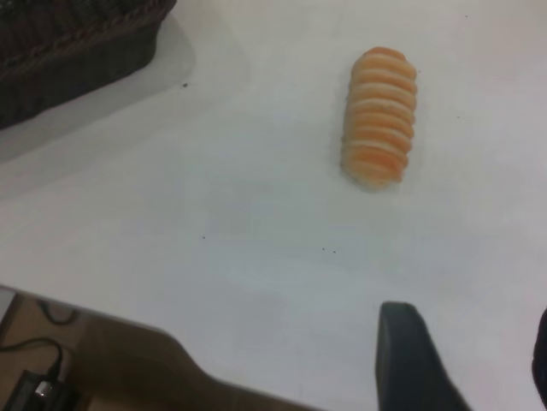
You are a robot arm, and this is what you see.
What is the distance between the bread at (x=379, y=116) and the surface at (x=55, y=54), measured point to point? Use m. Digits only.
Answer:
0.275
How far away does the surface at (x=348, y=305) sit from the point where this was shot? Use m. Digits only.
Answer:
0.430
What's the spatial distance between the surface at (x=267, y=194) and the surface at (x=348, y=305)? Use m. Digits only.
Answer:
0.122
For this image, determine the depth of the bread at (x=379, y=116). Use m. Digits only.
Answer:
0.462
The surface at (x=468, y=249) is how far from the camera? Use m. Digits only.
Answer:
0.452
